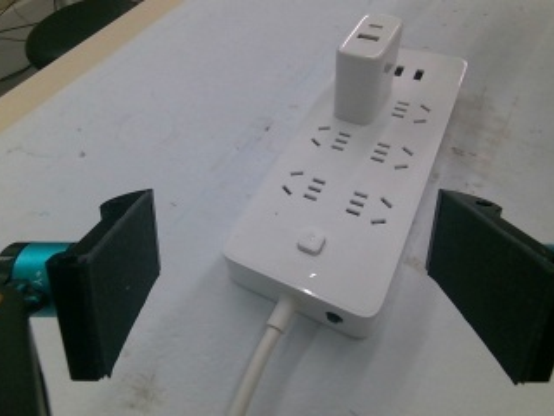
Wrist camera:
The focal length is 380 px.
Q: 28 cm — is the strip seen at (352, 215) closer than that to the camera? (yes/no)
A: Yes
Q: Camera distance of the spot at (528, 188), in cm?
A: 24
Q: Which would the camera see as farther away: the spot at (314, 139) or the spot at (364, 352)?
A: spot at (314, 139)
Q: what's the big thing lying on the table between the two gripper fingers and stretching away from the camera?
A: it's a white power strip.
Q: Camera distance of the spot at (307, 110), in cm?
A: 30
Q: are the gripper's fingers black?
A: yes, they're black
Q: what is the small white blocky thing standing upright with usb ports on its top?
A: it's a usb charger.
